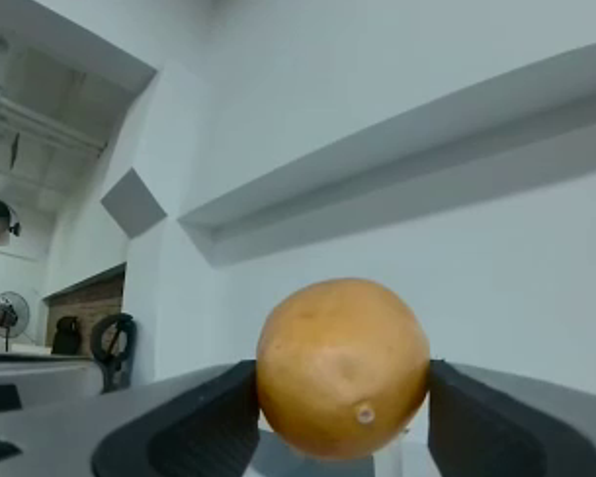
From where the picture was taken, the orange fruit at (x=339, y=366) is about 3.2 inches away.
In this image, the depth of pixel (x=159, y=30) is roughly 44.5 inches.
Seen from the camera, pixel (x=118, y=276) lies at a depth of 69.6 inches.
